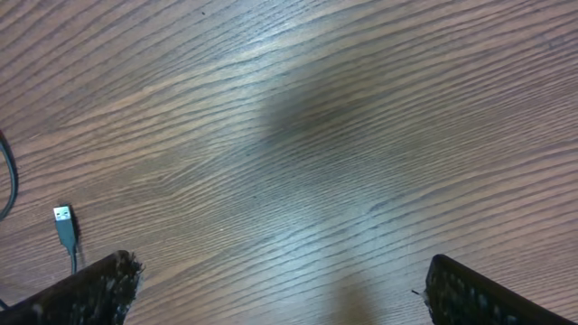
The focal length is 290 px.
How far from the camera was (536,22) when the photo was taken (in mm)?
207

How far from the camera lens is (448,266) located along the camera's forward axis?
8.5 centimetres

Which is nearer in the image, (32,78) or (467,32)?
(467,32)

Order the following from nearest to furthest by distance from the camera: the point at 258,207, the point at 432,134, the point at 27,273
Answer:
1. the point at 432,134
2. the point at 258,207
3. the point at 27,273

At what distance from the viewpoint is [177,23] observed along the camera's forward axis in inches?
8.61

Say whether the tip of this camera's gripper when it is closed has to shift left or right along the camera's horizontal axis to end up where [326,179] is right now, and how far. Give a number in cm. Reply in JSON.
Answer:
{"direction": "right", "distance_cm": 3.5}

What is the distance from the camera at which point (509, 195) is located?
25.1cm

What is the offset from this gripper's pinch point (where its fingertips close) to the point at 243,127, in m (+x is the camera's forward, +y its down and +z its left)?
(0.148, -0.063, 0.035)

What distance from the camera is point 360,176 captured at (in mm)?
252

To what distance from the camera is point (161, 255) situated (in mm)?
290

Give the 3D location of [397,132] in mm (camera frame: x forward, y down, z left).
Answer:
(238, -24, -91)

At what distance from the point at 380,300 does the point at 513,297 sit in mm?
260

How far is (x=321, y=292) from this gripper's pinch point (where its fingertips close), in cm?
22.7

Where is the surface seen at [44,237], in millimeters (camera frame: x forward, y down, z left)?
(290, 77, 242)

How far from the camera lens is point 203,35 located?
0.221m

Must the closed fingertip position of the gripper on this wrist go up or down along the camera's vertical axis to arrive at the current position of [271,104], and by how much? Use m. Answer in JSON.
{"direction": "up", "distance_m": 0.081}

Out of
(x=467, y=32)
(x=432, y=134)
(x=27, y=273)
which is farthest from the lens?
(x=27, y=273)

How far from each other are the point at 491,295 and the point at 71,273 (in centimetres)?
37.2

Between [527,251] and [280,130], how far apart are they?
255 millimetres

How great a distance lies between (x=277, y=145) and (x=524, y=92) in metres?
0.196

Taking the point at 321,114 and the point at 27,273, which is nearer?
the point at 321,114

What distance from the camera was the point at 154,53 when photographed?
22.7 cm

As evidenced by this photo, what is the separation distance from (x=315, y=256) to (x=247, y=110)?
153mm

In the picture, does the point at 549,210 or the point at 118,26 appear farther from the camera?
the point at 549,210

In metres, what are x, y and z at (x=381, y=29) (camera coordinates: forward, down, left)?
(0.213, -0.097, -0.070)

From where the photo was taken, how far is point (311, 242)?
277 millimetres

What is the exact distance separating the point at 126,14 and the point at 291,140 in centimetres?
15.7
